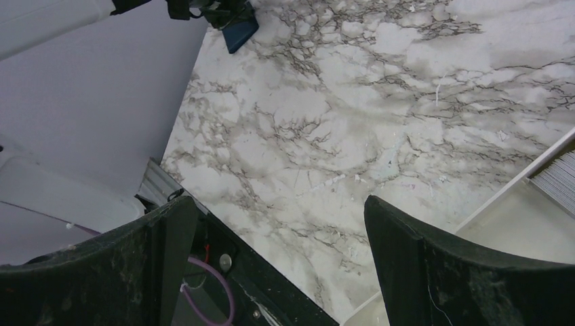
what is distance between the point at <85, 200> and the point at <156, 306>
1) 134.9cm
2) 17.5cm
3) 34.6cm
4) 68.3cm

3) 34.6cm

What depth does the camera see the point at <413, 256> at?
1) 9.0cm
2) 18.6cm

1) 9.0cm

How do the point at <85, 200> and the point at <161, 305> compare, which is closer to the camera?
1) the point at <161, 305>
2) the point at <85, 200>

1) the point at <161, 305>

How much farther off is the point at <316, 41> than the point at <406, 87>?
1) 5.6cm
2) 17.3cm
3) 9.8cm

3) 9.8cm

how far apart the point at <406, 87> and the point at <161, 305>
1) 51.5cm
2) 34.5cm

2) 34.5cm

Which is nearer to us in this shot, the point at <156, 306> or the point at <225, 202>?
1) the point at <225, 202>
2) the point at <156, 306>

2) the point at <156, 306>

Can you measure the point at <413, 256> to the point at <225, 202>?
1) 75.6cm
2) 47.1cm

2) 47.1cm

